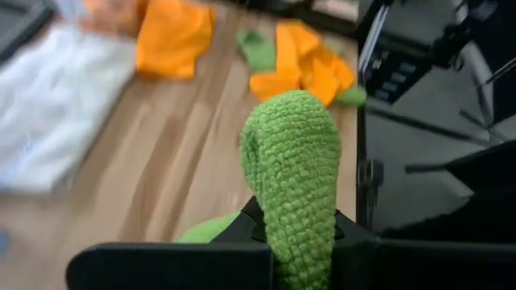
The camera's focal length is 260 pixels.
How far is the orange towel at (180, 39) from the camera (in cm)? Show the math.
True size ≈ 14.5 cm
Endpoints: (140, 32), (208, 45)
Apparent size = √((208 − 140)² + (45 − 32)²) = 69 px
Distance = focal length × true size ÷ apparent size = 260 × 14.5 ÷ 69 = 54.6 cm
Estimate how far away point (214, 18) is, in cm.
63.4
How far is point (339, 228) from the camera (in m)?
0.065
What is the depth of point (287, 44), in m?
0.627
